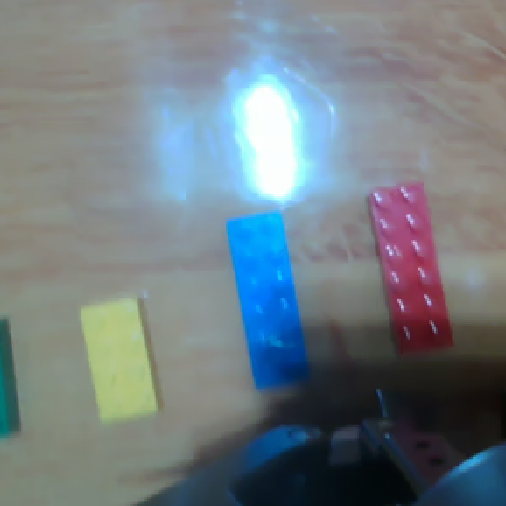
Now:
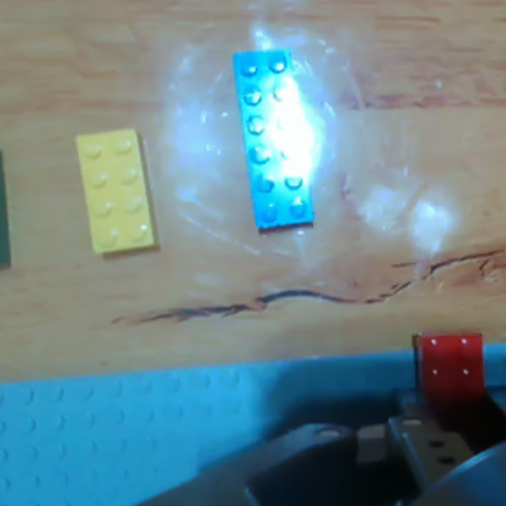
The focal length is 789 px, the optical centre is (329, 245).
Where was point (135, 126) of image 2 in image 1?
[135, 291]
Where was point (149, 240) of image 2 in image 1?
[153, 406]
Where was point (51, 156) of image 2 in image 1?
[55, 321]
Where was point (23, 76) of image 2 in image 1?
[25, 245]
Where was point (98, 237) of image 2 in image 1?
[104, 404]
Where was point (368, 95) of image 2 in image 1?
[356, 246]
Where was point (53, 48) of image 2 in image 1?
[53, 216]
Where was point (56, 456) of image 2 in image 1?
out of view
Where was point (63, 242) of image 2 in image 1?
[70, 402]
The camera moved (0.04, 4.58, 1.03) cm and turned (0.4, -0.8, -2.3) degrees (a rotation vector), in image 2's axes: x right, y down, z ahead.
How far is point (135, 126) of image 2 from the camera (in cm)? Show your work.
In image 1: (135, 291)
Lens distortion: small
Corrected for the turn = (135, 291) rotated by (-0.4, 0.8, 2.3) degrees = (145, 289)
Shift in y = 289 - 126 = 163 px
Pixels from centre = 289 - 245 = 44 px
Depth = (focal length * move down - pixels from centre * move ahead) / shift = (789 * 4.58 - 44 * 1.03) / 163 = (3613.62 - 45.32) / 163 = 3568.3 / 163 = 21.9 cm
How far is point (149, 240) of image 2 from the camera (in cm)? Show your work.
In image 1: (153, 406)
Lens distortion: small
Corrected for the turn = (153, 406) rotated by (-0.4, 0.8, 2.3) degrees = (158, 404)
Shift in y = 404 - 240 = 164 px
Pixels from centre = 404 - 245 = 159 px
Depth = (focal length * move down - pixels from centre * move ahead) / shift = (789 * 4.58 - 159 * 1.03) / 164 = (3613.62 - 163.77) / 164 = 3449.85 / 164 = 21.0 cm
